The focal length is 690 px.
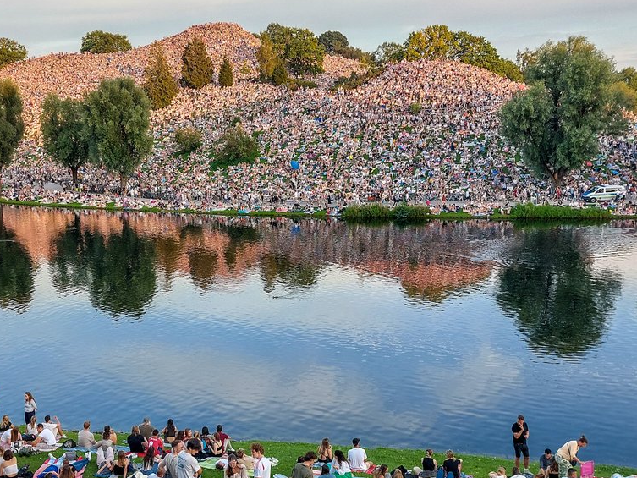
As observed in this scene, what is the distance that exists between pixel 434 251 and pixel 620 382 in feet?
84.9

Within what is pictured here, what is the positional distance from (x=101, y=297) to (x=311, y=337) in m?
15.4

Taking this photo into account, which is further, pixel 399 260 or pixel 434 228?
pixel 434 228

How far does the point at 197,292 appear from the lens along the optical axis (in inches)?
1716

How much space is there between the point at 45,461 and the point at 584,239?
1944 inches

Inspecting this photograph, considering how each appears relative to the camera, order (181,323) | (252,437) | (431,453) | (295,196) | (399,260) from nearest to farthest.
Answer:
(431,453) → (252,437) → (181,323) → (399,260) → (295,196)

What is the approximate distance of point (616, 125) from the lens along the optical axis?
75.1 meters

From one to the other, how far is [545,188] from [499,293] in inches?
1438

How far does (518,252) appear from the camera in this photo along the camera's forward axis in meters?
53.7

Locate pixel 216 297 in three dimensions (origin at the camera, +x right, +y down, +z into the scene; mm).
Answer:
(-6346, 3612, 42477)

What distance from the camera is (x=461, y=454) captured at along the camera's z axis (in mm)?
22892

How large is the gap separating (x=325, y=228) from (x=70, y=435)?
4465 cm

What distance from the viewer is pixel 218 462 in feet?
63.3

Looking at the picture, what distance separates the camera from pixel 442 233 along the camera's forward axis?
61.7 meters

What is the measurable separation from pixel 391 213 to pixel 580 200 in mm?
19017

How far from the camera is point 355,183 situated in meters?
78.8

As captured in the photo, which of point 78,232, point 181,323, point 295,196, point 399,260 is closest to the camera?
point 181,323

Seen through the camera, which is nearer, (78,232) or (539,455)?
(539,455)

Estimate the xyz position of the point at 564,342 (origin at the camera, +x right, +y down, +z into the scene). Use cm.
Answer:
(1167, 491, 3444)

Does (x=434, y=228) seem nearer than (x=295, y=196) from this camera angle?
Yes

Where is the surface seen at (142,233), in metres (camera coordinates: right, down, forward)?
(-16.22, -0.45, 62.56)

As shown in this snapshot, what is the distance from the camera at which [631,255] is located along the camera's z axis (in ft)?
172

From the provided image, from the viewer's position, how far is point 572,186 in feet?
250
